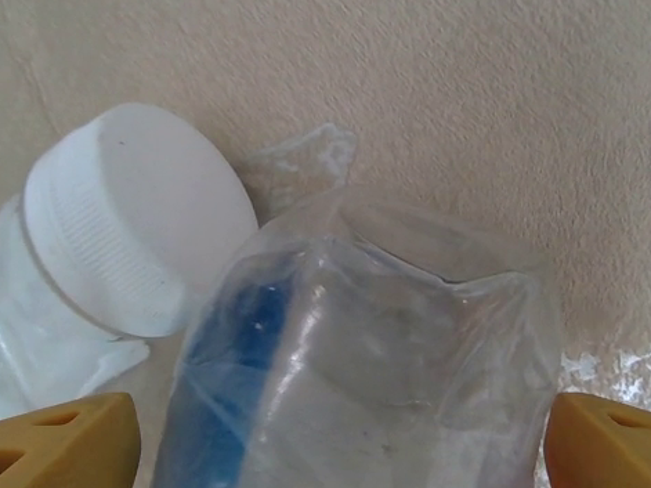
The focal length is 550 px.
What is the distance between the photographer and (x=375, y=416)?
0.082m

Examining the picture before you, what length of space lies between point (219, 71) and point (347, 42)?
0.029 metres

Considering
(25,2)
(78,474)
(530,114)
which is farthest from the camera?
(25,2)

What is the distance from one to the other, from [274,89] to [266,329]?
0.176 feet

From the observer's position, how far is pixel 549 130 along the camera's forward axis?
98 mm

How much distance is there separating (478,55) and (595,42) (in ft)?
0.065

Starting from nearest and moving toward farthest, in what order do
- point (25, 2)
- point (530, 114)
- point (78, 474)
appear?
point (78, 474) → point (530, 114) → point (25, 2)

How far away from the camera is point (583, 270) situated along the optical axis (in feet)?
0.337

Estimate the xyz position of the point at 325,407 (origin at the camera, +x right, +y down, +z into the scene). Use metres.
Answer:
(0.000, 0.024, 0.080)

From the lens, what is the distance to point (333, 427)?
0.080 meters

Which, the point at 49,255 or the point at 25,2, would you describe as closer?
the point at 49,255

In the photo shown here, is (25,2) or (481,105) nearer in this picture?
(481,105)

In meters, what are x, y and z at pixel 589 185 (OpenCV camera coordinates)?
(0.049, -0.011, 0.098)

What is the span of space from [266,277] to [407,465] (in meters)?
0.035

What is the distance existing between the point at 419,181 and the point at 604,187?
0.034m

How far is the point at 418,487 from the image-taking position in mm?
81

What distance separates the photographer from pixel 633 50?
0.297 ft

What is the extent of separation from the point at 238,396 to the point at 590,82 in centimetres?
7.9

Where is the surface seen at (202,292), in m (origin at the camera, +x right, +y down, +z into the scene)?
(-0.019, 0.008, 0.087)

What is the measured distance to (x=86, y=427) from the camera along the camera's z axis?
7.9cm

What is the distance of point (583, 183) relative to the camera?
0.098 meters

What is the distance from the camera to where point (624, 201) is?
0.319 ft

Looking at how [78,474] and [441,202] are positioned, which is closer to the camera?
[78,474]
